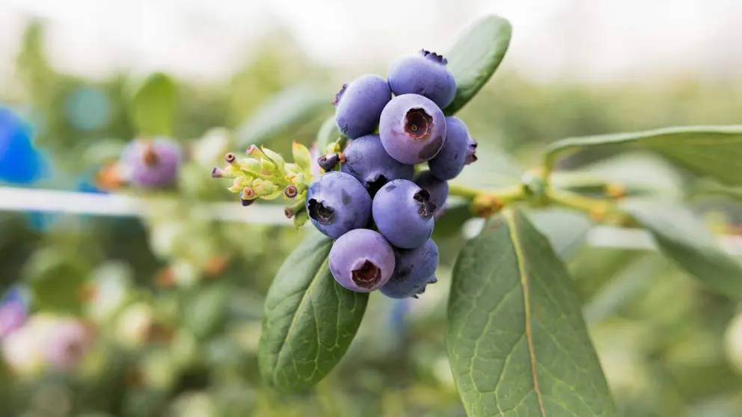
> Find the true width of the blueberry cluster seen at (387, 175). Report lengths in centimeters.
2.9
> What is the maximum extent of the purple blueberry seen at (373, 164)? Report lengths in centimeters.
1.6
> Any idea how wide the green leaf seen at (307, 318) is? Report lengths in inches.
0.9
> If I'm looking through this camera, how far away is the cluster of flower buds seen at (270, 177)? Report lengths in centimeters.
16.9
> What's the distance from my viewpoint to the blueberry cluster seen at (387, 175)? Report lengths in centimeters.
16.7
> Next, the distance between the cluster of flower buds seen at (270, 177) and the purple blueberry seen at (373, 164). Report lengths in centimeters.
2.4
